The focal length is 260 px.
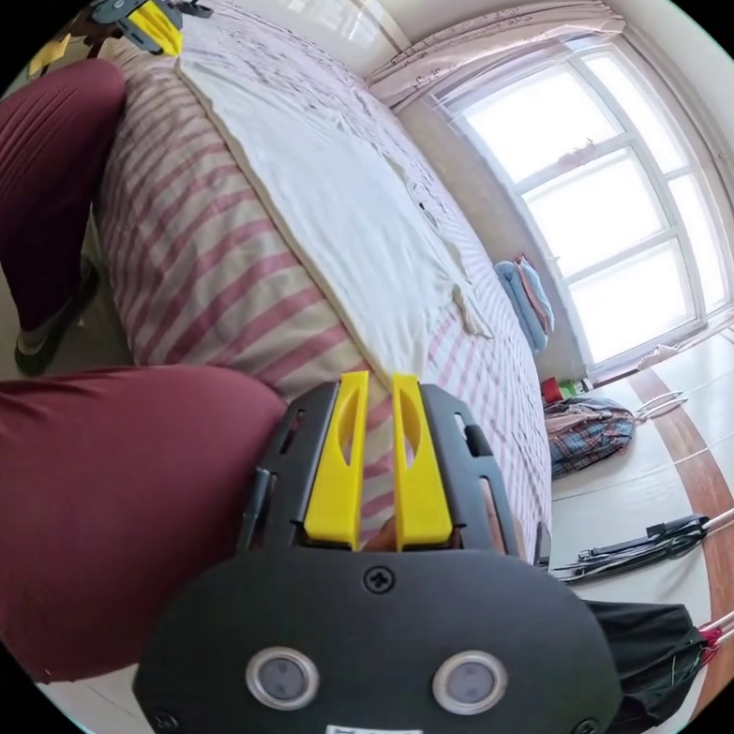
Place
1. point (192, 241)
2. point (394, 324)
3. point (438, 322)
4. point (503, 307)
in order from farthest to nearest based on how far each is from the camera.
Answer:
point (503, 307)
point (438, 322)
point (394, 324)
point (192, 241)

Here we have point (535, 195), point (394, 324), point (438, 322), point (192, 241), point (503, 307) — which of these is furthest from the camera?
point (535, 195)

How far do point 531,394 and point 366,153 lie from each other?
1069mm

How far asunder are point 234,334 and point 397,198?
0.573 metres

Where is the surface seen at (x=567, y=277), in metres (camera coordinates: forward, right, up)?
(1.996, 1.906, 0.876)

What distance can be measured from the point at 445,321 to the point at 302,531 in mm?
476

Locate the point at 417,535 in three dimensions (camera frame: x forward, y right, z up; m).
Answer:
(0.056, 0.012, -0.042)

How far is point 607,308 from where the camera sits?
6.317 ft

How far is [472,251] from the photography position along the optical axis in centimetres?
125.4

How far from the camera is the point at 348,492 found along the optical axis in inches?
2.65

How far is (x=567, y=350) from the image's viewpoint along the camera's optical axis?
6.978 ft

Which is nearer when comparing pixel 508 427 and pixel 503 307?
pixel 508 427

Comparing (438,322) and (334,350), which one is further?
(438,322)

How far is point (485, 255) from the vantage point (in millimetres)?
1667

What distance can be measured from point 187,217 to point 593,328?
3.105m

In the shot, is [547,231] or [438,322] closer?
[438,322]

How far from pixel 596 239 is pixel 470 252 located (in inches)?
73.97

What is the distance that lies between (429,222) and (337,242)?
1.926ft

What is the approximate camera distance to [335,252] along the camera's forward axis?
26.8 centimetres

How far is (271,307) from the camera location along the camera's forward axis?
0.212m

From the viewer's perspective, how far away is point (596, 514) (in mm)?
1009

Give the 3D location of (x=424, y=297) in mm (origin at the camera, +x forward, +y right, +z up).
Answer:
(421, 94, 115)

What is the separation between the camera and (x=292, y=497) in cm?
6.5
